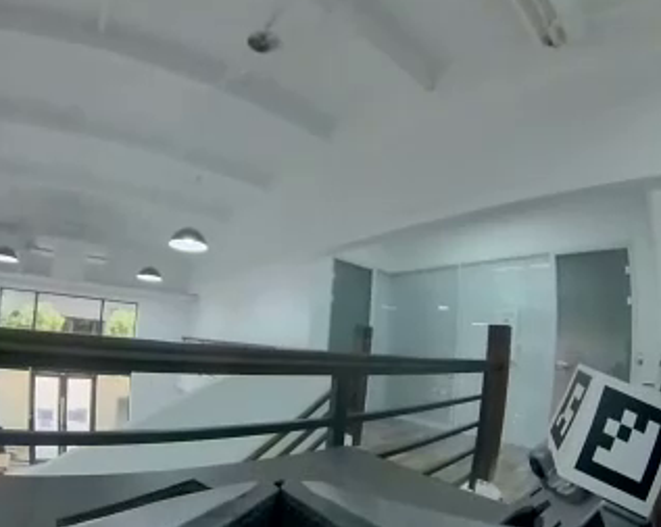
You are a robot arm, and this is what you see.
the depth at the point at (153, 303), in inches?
It's about 239.7 in away.
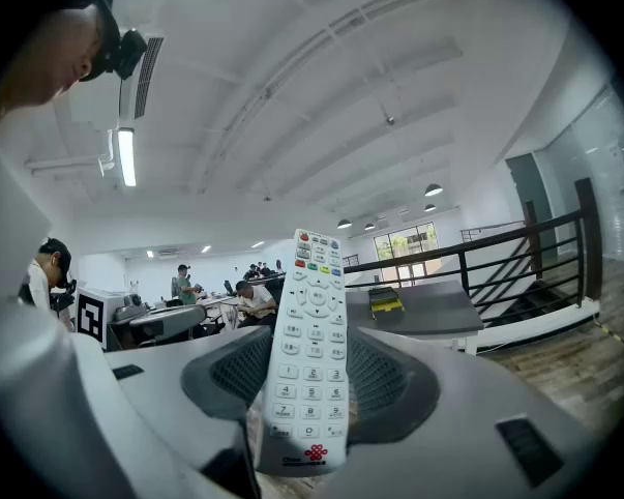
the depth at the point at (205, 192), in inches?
It's about 141.1 in away.
